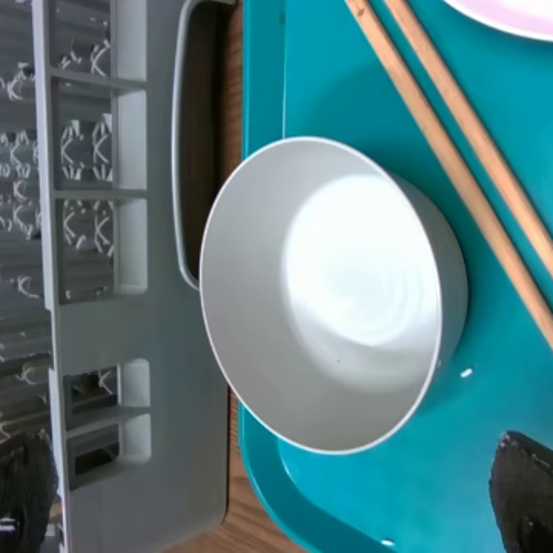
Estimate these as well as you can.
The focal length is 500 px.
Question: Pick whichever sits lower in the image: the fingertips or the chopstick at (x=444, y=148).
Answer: The fingertips.

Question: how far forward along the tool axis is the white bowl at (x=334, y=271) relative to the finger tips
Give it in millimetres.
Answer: 144 mm.

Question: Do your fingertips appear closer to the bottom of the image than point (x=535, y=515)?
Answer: No.

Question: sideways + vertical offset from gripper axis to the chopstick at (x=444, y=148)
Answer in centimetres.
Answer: 6.6 cm to the right, then 3.6 cm up.

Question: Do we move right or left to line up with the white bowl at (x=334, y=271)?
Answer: Right.

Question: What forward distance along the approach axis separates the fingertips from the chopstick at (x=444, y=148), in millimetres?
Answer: 122 mm.

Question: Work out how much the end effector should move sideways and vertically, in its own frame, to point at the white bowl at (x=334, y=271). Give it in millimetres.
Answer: 29 mm to the right, then 26 mm down.

